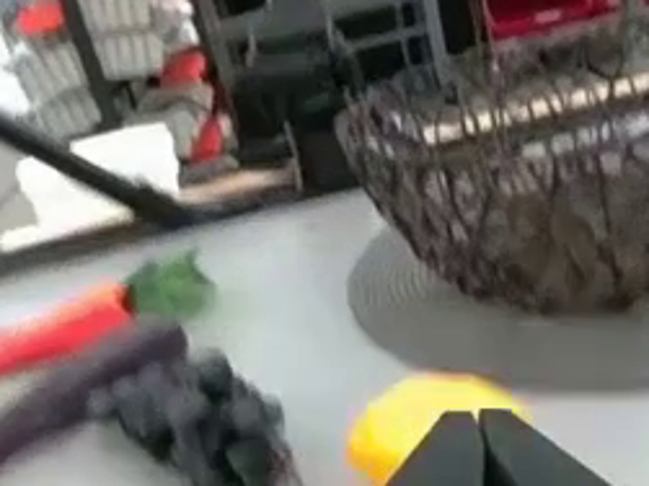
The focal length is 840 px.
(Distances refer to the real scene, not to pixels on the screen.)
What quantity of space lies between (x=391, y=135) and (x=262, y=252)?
0.497ft

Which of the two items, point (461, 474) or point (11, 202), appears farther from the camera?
point (11, 202)

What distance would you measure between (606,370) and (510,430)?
32.6 centimetres

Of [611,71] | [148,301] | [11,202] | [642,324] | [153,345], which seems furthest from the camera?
[11,202]

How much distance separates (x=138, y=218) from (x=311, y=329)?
0.971 feet

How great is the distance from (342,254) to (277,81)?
6.58 inches

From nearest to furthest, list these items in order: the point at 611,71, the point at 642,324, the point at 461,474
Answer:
the point at 461,474, the point at 642,324, the point at 611,71

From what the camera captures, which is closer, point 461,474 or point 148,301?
point 461,474

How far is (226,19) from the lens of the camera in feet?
12.773

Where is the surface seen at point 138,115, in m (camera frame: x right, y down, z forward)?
(-0.597, -0.410, 2.797)

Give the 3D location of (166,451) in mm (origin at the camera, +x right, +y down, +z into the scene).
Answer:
(-76, 101, 405)

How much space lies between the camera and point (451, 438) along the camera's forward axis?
0.092 meters

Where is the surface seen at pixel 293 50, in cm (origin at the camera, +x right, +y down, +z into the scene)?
(-2.4, -15.5, 69.4)

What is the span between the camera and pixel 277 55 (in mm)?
695

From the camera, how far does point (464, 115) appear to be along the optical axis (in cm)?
63.7

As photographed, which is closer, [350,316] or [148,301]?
[350,316]

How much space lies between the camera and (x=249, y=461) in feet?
1.176

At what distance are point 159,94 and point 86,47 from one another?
1.287ft

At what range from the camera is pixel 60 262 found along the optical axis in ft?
2.453

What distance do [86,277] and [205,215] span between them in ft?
0.370

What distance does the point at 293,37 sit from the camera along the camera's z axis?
694 mm

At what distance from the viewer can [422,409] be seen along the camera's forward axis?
0.318 m

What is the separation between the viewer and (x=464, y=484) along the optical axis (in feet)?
0.260
